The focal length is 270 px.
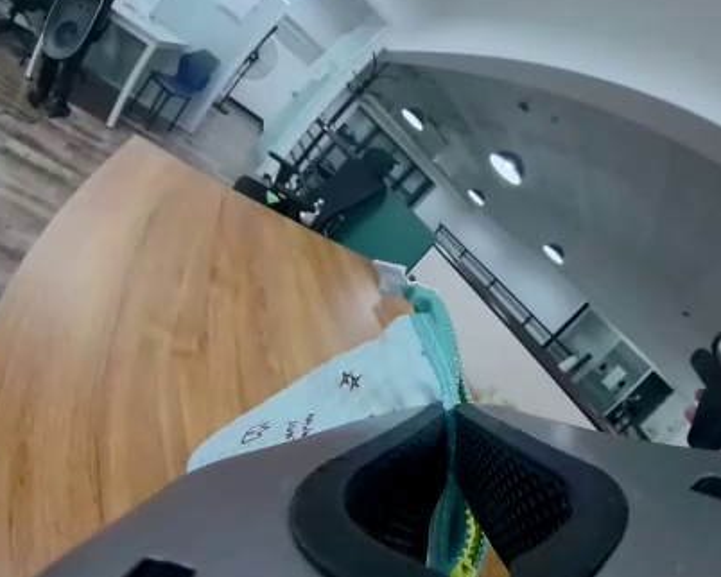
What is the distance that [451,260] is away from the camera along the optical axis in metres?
1.02

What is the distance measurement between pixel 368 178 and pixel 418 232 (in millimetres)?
580

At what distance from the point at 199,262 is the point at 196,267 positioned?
0.02 m

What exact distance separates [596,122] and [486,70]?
1.90 meters

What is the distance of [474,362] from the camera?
2.721 ft

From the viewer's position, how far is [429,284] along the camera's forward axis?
41.64 inches

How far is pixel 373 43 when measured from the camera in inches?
99.07

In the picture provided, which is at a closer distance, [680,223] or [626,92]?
[626,92]

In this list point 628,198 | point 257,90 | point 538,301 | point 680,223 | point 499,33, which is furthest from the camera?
point 538,301

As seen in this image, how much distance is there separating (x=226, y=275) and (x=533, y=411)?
833 millimetres

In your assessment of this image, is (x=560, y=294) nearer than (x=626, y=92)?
No

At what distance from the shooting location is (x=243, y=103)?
4.49 metres

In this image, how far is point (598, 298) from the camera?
4.52 meters

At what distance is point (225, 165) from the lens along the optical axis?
9.009 ft

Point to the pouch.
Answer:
(332, 402)

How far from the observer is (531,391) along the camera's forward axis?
26.21 inches

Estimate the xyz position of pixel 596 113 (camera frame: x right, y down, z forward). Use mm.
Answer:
(2524, -2037, 1949)

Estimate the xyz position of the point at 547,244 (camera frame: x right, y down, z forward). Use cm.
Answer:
(390.1, -93.2, 477.4)
